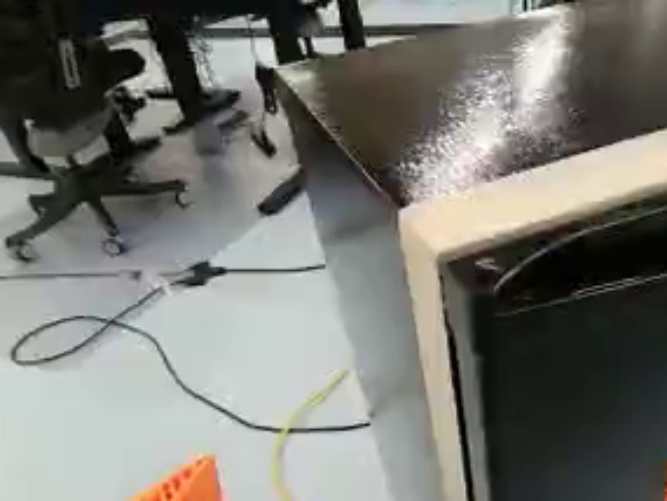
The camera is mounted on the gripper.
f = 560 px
From the lens, pixel column 635, row 78 is about 380 mm away.
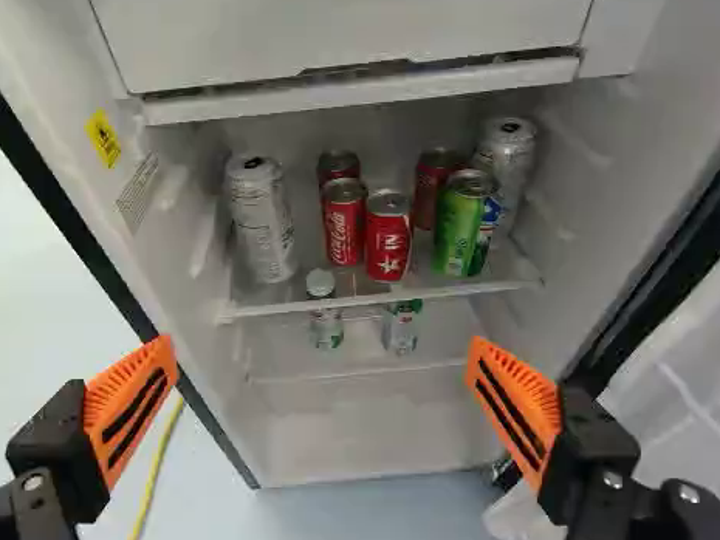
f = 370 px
From the lens, pixel column 556, row 203 is about 420 mm away.
